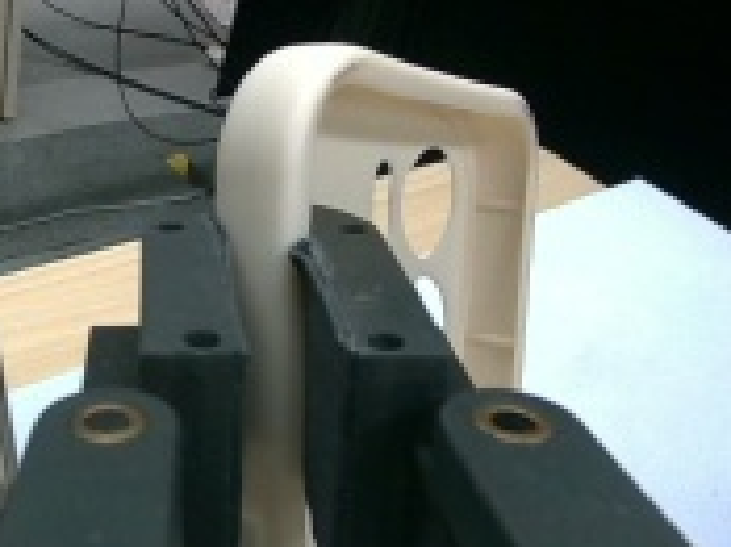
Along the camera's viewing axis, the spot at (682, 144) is 1.30 m out.
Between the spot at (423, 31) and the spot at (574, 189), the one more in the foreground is the spot at (574, 189).
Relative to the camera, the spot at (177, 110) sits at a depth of 2.03 m.
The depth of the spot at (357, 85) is 0.13 m.
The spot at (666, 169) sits 1.33 m from the camera.
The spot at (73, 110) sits 1.91 m from the camera.
